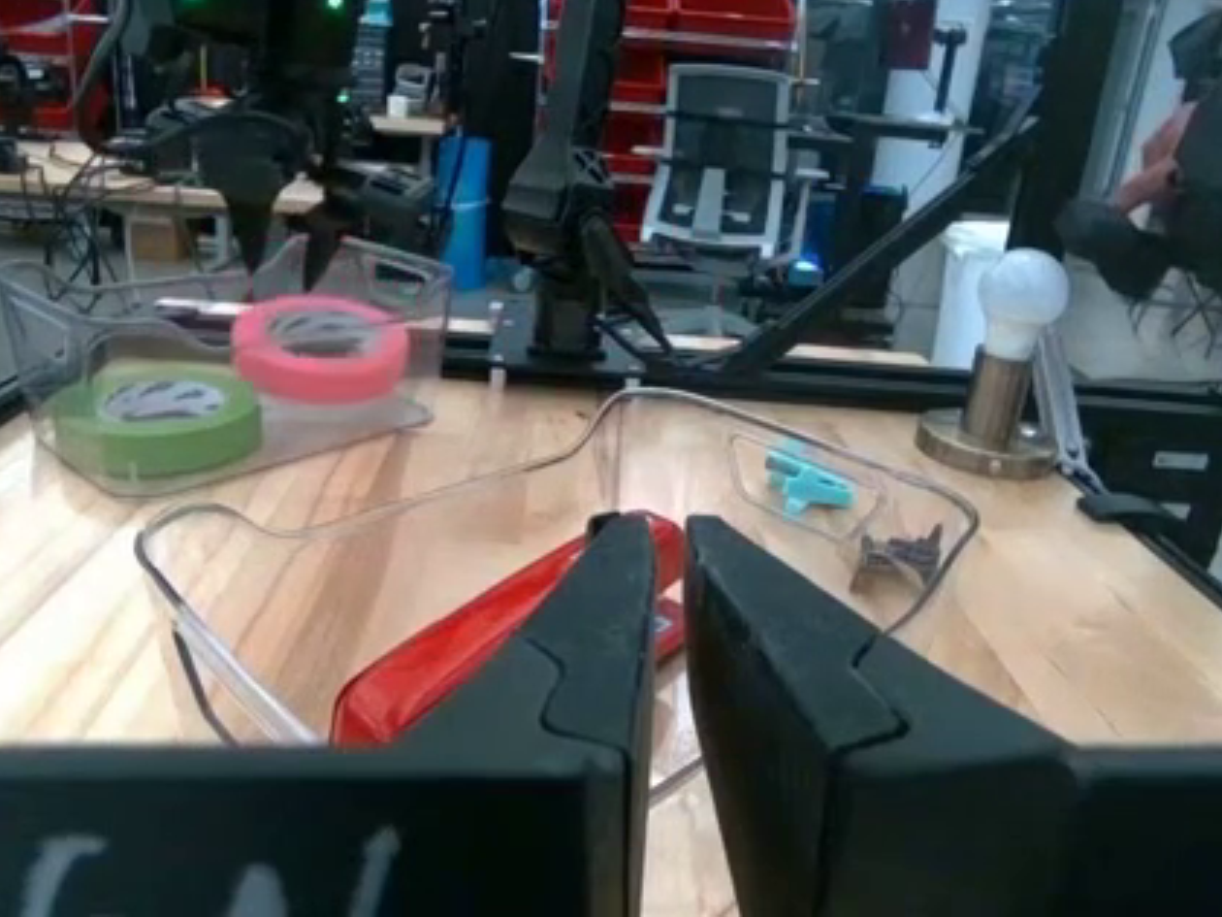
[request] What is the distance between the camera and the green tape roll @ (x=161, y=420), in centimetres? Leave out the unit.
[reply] 55.2
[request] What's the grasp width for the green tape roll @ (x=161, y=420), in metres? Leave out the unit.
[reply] 0.069
